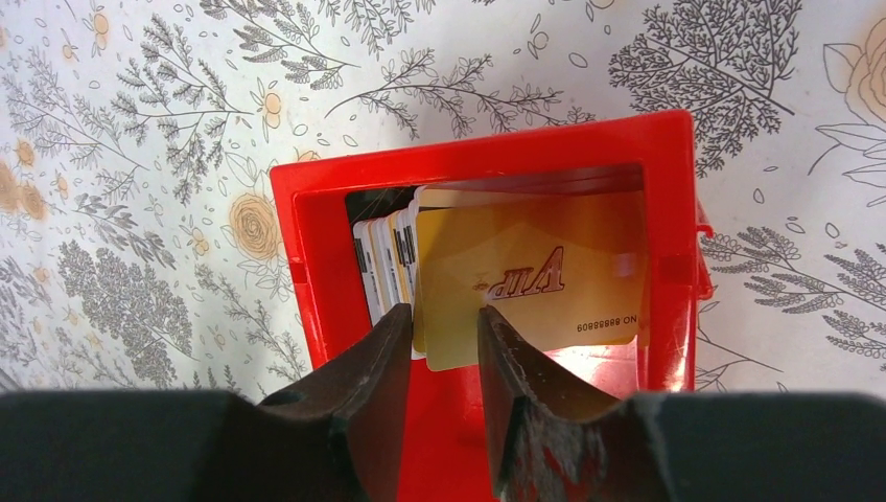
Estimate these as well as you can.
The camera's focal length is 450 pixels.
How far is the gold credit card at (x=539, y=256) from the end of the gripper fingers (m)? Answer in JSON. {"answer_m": 0.036}
